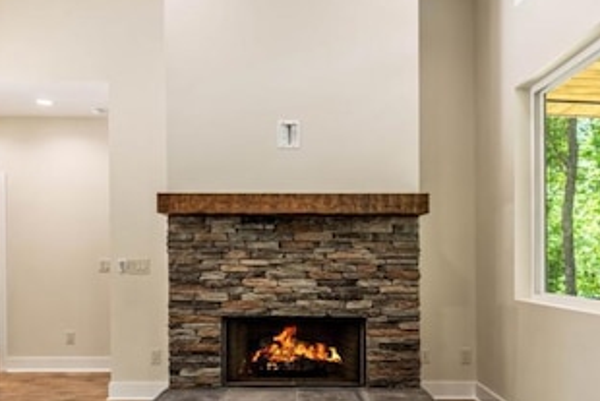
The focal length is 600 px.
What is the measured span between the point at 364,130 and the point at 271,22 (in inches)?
36.9

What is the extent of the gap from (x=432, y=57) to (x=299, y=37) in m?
1.35

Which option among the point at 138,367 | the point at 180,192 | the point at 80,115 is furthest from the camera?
the point at 80,115

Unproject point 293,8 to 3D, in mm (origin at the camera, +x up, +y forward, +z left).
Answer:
(1233, 4124, 58)

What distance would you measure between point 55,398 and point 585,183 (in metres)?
4.04

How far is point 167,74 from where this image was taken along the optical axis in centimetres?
402

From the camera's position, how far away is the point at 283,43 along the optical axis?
4087 millimetres

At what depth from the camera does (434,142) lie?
4873 millimetres

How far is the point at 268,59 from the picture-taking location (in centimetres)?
407

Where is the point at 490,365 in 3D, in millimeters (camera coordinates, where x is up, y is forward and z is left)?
(-1202, 4314, -1378)

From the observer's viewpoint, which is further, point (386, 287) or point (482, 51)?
point (482, 51)

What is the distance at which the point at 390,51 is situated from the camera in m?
4.12

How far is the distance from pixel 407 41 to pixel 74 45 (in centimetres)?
265

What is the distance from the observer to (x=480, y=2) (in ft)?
15.9

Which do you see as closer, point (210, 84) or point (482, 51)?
point (210, 84)

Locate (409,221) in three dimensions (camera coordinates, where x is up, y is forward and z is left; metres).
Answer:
(-0.15, 3.96, -0.70)

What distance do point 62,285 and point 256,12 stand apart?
11.5ft

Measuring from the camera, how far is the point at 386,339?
12.6 ft

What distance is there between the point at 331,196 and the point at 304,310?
76 centimetres

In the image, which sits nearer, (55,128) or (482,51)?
(482,51)

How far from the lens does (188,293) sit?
383 cm

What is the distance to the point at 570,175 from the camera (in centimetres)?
351

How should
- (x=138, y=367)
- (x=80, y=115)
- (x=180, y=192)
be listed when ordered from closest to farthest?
(x=180, y=192) → (x=138, y=367) → (x=80, y=115)
